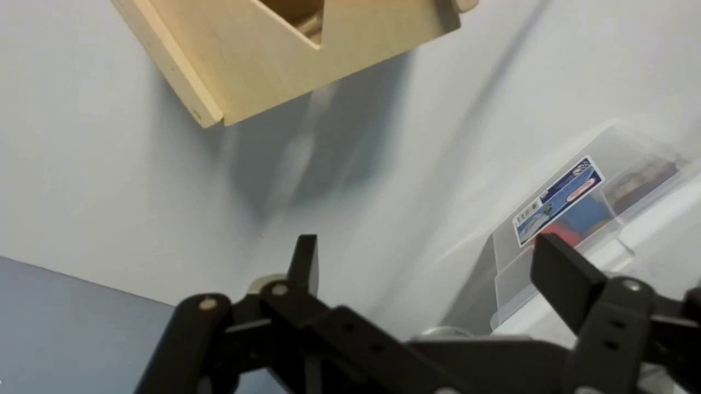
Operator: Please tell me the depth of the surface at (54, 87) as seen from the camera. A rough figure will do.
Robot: 343 mm
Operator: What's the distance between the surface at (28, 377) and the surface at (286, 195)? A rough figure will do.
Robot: 332 mm
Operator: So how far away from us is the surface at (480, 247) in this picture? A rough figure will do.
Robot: 423 mm
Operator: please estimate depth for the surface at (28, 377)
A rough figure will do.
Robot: 419 mm
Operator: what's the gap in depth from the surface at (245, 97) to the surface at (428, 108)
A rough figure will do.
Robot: 145 mm
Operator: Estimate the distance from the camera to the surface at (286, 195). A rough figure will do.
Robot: 398 mm
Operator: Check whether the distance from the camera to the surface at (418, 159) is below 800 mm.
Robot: Yes
